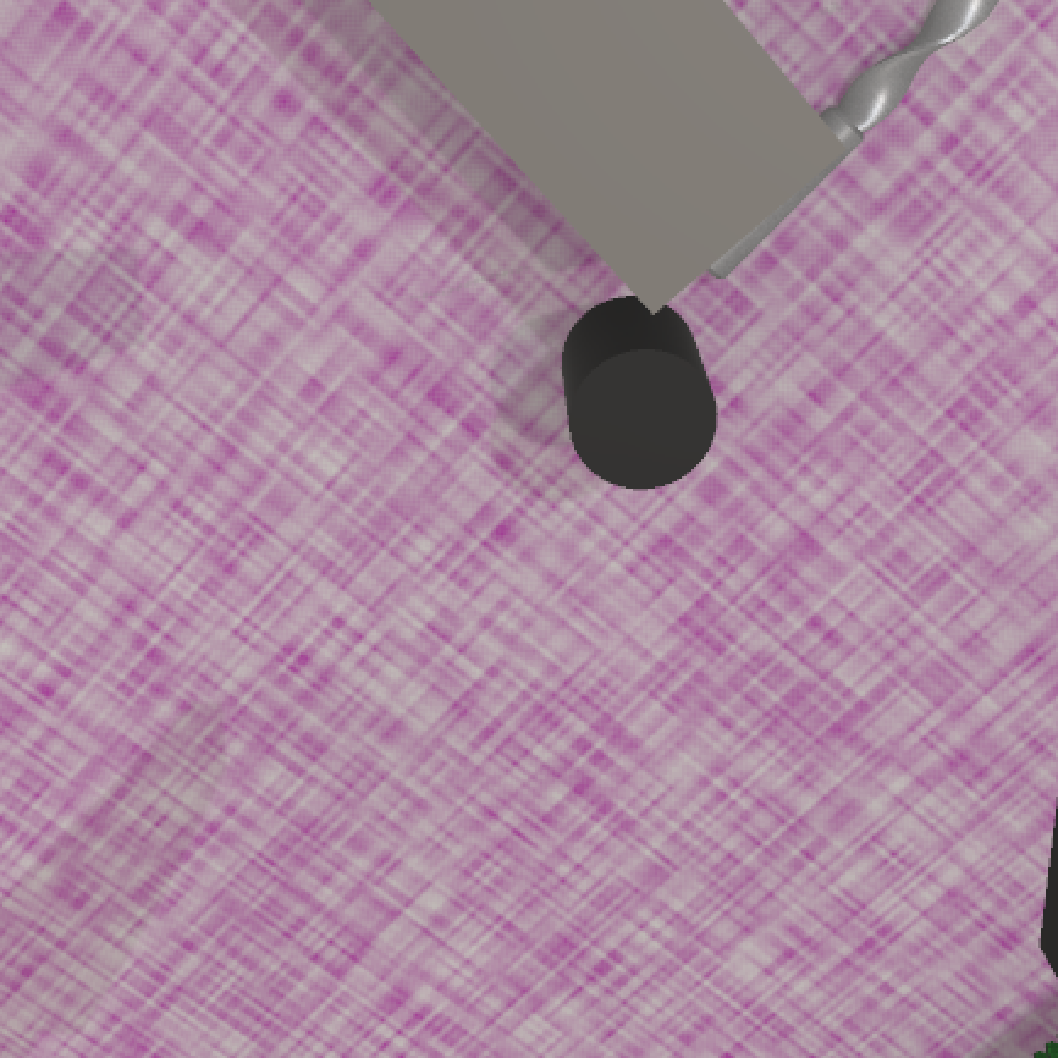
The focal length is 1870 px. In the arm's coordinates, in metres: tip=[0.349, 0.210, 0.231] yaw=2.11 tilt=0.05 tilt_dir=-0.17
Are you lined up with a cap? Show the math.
Cap: pixel (636, 394)
Going straight down, the gripper lands at: (459, 180)
Error right in the picture ≈ 0.028 m
Error up in the picture ≈ -0.029 m
Picture right, in the arm's axes = (cos(yaw), sin(yaw)) = (cos(2.11), sin(2.11)) = (-0.513, 0.858)
Picture up, in the arm's axes = (-sin(yaw), cos(yaw)) = (-0.858, -0.513)
Move = error right × picture right + error up × picture up = 0.028 × (-0.513, 0.858) + (-0.029) × (-0.858, -0.513) = (0.011, 0.039) m
Target = tip + move = (0.349, 0.210) + (0.011, 0.039) = (0.360, 0.249) m
Length of the move = √(0.011² + 0.039²) = 0.041 m
Lined up (within 0.02 m)? 0.041 ≥ 0.02, so no
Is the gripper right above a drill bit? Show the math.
Drill bit: pixel (871, 106)
Going straight down, the gripper lands at: (459, 180)
Error right in the picture ≈ 0.067 m
Error up in the picture ≈ 0.012 m
Picture right, in the arm's axes = (cos(yaw), sin(yaw)) = (cos(2.11), sin(2.11)) = (-0.513, 0.858)
Picture up, in the arm's axes = (-sin(yaw), cos(yaw)) = (-0.858, -0.513)
Move = error right × picture right + error up × picture up = 0.067 × (-0.513, 0.858) + 0.012 × (-0.858, -0.513) = (-0.045, 0.051) m
Target = tip + move = (0.349, 0.210) + (-0.045, 0.051) = (0.304, 0.261) m
Length of the move = √((-0.045)² + 0.051²) = 0.068 m
Lined up (within 0.02 m)? 0.068 ≥ 0.02, so no
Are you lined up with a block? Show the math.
Block: pixel (629, 120)
Going straight down, the gripper lands at: (459, 180)
Error right in the picture ≈ 0.026 m
Error up in the picture ≈ 0.016 m
Picture right, in the arm's axes = (cos(yaw), sin(yaw)) = (cos(2.11), sin(2.11)) = (-0.513, 0.858)
Picture up, in the arm's axes = (-sin(yaw), cos(yaw)) = (-0.858, -0.513)
Move = error right × picture right + error up × picture up = 0.026 × (-0.513, 0.858) + 0.016 × (-0.858, -0.513) = (-0.027, 0.014) m
Target = tip + move = (0.349, 0.210) + (-0.027, 0.014) = (0.322, 0.224) m
Length of the move = √((-0.027)² + 0.014²) = 0.030 m
Lined up (within 0.02 m)? 0.030 ≥ 0.02, so no
